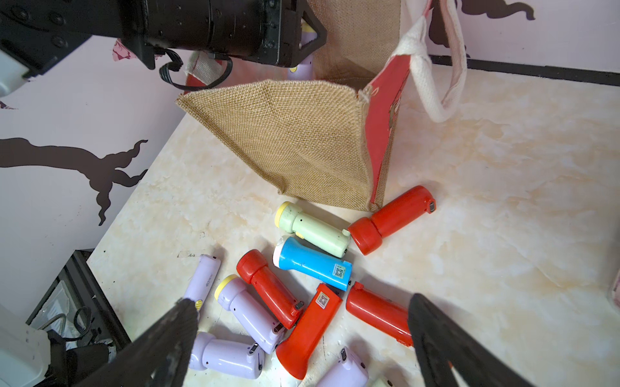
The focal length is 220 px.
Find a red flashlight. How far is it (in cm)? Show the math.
Pixel: (378, 314)
Endpoints: (375, 327), (391, 301)
Size in pixels = √((391 − 375)² + (327 − 301)²) = 31 px
Actual size ≈ 3.6 cm
Depth = focal length × actual size ÷ size in pixels = 220 × 3.6 ÷ 31 = 25.5 cm
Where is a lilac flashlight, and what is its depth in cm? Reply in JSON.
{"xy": [204, 278], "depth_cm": 38.0}
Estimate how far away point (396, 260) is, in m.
0.312
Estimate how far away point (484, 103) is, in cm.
34.3
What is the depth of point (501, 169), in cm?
30.5
